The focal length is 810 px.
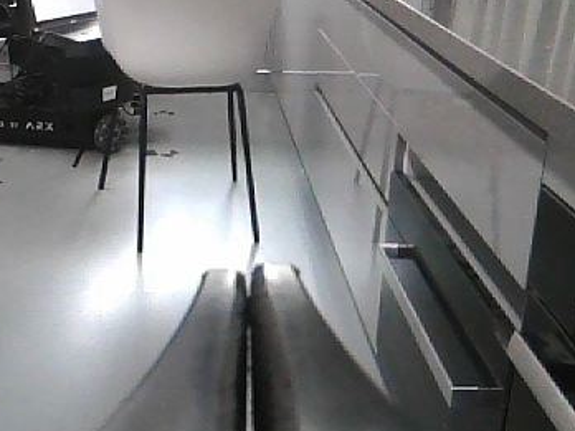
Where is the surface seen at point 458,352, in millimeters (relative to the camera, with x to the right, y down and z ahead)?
(232, 185, 1173)

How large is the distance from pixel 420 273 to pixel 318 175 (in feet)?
3.811

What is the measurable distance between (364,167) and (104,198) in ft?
3.821

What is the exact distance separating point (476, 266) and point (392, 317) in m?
0.492

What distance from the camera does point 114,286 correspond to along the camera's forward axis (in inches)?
84.96

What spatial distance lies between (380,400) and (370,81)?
163.8 cm

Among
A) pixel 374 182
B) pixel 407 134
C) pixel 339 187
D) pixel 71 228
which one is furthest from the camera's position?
pixel 71 228

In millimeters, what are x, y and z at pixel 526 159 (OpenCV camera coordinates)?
(257, -62, 901)

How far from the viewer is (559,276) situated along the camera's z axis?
846 mm

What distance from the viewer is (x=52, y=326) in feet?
6.440

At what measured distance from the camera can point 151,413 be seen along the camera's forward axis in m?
0.081

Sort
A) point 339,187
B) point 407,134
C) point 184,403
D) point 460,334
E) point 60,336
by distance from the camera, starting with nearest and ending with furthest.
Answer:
point 184,403 < point 460,334 < point 407,134 < point 60,336 < point 339,187

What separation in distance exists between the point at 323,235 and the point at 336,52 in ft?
2.073

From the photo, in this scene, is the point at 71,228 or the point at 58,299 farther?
the point at 71,228

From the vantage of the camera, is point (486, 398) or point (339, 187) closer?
point (486, 398)

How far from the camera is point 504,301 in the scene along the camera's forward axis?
0.988 metres

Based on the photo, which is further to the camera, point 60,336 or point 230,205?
point 230,205

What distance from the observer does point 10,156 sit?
9.863ft

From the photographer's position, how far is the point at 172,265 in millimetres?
2293

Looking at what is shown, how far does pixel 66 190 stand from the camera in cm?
273.1

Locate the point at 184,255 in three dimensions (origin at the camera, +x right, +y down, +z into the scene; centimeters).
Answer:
(-29.5, 11.3, 235.3)

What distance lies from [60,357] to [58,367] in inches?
1.51

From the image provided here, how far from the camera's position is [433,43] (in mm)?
1211
